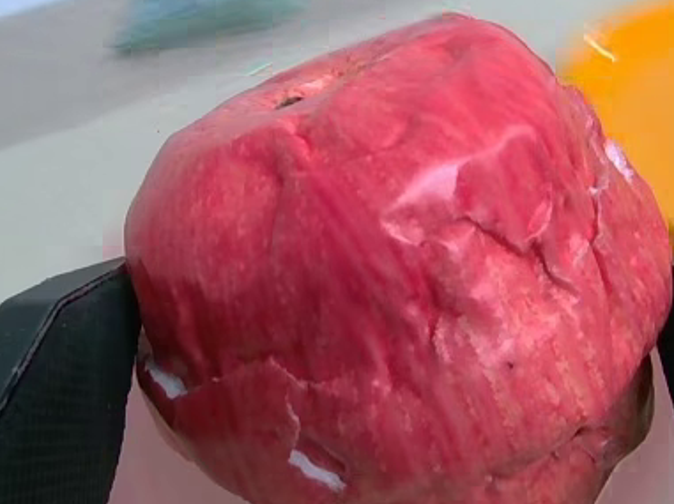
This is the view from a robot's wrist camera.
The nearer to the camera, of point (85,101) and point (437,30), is point (437,30).
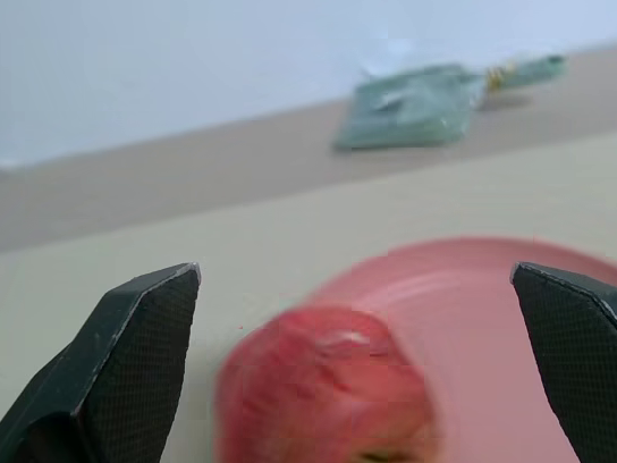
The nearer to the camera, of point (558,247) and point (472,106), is point (558,247).
